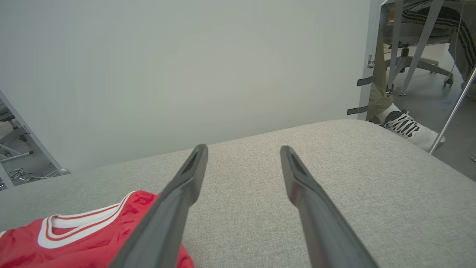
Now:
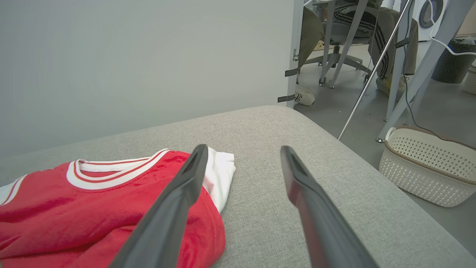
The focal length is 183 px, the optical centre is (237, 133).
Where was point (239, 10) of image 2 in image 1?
[307, 20]
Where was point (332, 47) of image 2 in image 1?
[400, 49]
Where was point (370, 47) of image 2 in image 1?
[453, 47]
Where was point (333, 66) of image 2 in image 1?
[402, 71]
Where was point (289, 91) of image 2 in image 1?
[361, 102]
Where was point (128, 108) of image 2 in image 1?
[193, 123]
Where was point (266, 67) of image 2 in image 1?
[335, 77]
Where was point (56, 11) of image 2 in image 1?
[137, 38]
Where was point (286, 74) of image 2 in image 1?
[358, 83]
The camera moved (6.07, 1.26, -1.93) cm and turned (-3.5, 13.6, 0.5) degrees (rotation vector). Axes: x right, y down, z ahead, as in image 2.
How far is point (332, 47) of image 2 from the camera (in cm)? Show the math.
Match in image 1: (400, 49)
Lens distortion: too large to triangulate
Estimated depth ≈ 150.1 cm
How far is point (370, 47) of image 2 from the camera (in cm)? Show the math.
Match in image 1: (453, 47)
Lens distortion: too large to triangulate
Estimated depth ≈ 114.8 cm
